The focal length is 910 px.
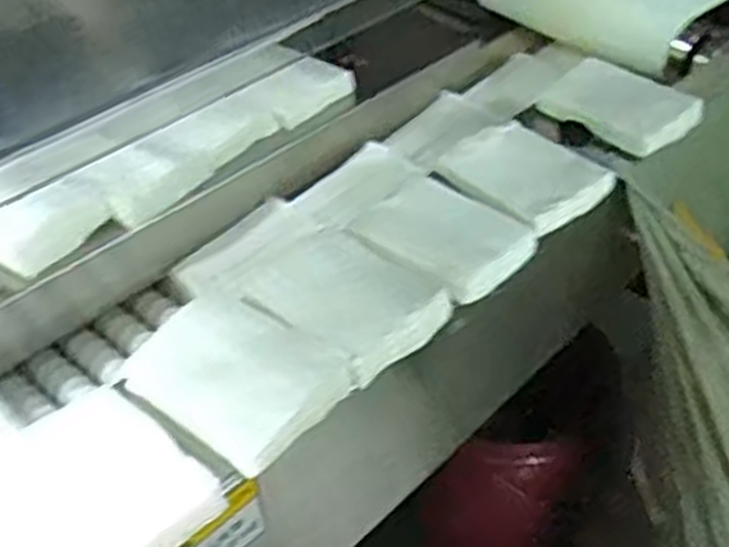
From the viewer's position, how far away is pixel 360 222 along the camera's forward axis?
22.35 inches

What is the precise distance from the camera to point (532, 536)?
118.9 cm

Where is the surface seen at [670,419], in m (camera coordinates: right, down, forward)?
(0.277, 0.132, 0.802)

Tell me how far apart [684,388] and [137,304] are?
0.45 metres

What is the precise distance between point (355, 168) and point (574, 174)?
17.8 centimetres

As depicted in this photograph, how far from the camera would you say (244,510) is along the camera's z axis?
47.1 centimetres

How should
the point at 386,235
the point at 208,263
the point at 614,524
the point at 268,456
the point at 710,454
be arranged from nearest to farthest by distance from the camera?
the point at 268,456 < the point at 386,235 < the point at 208,263 < the point at 710,454 < the point at 614,524

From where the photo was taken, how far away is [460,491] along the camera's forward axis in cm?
121.8

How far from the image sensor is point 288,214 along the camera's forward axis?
663 mm

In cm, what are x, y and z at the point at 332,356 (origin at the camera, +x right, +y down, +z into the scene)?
(-1.7, 4.4, 47.8)

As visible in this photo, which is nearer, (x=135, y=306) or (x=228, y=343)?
(x=228, y=343)

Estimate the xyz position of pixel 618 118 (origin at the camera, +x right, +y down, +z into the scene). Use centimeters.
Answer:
(17.9, -10.9, 63.8)

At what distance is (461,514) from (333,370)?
0.81 meters

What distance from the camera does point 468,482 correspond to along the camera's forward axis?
3.982 feet

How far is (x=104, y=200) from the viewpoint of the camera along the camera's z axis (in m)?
0.59

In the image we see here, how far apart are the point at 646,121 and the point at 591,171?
0.226 feet

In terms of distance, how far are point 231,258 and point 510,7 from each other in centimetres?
40.1

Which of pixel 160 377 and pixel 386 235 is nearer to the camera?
pixel 160 377

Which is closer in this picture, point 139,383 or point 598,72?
point 139,383

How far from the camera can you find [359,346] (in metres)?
0.48

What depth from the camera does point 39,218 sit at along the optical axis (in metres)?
0.57

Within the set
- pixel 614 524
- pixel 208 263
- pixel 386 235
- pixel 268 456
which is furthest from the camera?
pixel 614 524

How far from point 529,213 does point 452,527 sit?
760mm
